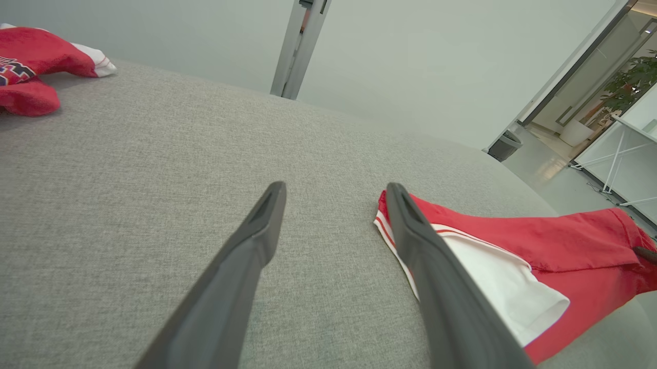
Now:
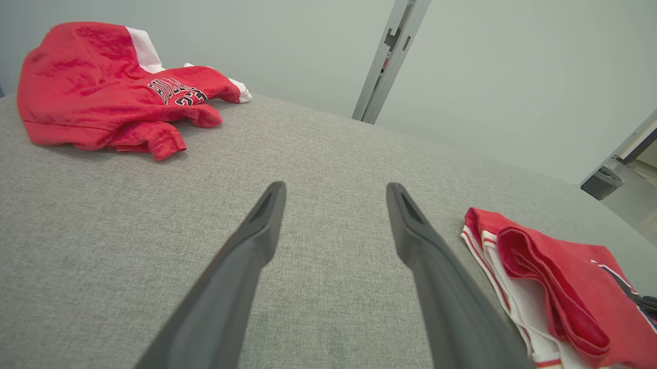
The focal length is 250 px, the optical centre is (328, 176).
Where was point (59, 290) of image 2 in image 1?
out of view
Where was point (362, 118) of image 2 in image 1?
[283, 90]
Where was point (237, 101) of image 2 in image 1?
[93, 75]
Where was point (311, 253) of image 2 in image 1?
[181, 282]
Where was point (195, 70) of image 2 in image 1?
[16, 34]
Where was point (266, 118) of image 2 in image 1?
[135, 96]
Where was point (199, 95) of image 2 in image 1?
[19, 70]
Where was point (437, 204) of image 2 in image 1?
[350, 189]
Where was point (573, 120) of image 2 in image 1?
[482, 89]
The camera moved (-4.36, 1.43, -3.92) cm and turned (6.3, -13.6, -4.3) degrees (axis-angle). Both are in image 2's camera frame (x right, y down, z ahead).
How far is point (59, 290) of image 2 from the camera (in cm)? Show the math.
Match in image 1: out of view, so can't triangulate
Depth by eye ≈ 13.2 cm
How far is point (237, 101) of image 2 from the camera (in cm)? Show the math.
Match in image 1: (93, 75)
Lens distortion: too large to triangulate
Depth by eye ≈ 34.7 cm
